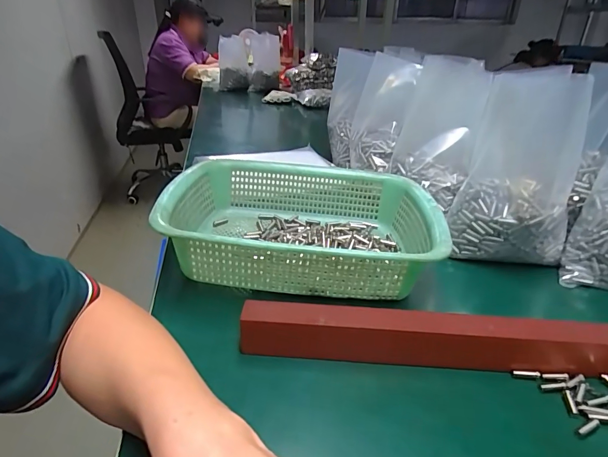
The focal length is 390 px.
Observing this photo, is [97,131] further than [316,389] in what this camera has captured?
Yes

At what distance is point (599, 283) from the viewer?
439 millimetres

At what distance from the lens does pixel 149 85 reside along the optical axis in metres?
2.100

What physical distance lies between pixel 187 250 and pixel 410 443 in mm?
244

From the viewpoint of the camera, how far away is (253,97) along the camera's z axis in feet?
5.198

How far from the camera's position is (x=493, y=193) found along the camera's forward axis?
0.458m

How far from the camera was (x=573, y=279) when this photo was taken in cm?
44.5

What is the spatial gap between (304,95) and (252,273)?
113.6 cm

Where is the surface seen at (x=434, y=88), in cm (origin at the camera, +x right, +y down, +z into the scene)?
(19.2, -20.5, 56.6)

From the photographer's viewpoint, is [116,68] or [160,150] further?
[160,150]

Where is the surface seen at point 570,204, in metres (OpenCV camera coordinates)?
(0.348, -0.031, 0.504)

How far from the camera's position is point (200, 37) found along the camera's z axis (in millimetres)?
2174

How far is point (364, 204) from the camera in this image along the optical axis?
0.541 m

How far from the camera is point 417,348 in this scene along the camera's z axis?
1.038ft

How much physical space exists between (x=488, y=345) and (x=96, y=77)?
235.7 cm

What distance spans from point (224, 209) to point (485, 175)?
14.17 inches

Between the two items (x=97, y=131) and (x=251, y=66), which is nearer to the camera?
(x=251, y=66)

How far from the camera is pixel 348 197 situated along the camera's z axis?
54.1 cm

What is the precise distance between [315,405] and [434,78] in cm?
48.0

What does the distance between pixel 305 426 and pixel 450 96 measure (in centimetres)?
47.4

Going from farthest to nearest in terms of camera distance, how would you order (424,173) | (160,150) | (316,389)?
(160,150)
(424,173)
(316,389)

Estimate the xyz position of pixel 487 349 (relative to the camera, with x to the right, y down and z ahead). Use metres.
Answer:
(0.150, 0.099, 0.314)

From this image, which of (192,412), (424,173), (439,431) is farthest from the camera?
(424,173)
